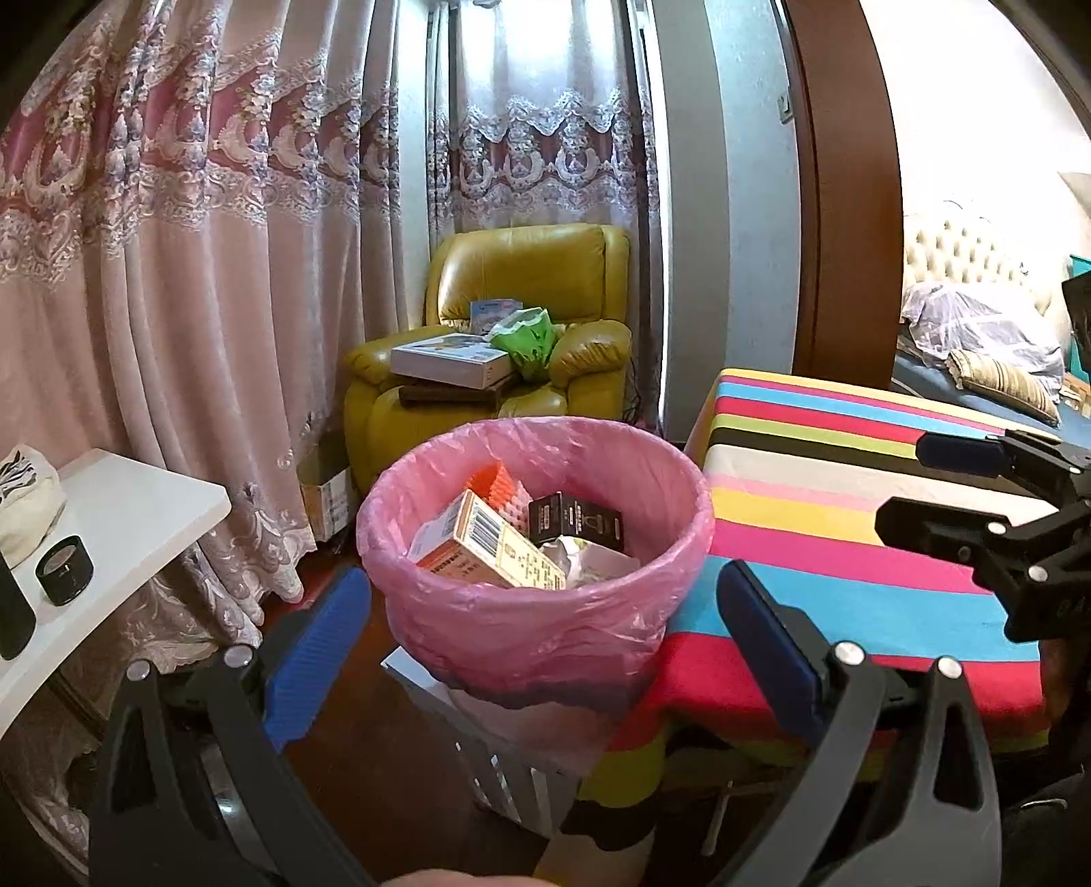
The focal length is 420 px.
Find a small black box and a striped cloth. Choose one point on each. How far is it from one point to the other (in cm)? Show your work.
Small black box: at (577, 521), depth ≈ 35.2 cm
Striped cloth: at (852, 492), depth ≈ 30.7 cm
Difference in the image plane ≈ 25.2 cm
Depth difference = 35.2 - 30.7 = 4.5 cm
Distance = sqrt(difference in the image plane^2 + depth difference^2) = sqrt(25.2^2 + 4.5^2) = 25.6 cm
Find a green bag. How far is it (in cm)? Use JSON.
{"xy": [525, 338], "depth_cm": 128.9}
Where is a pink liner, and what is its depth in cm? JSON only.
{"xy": [538, 613], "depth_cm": 18.9}
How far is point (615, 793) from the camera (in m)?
0.20
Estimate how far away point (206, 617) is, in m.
0.71
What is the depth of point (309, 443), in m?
1.25
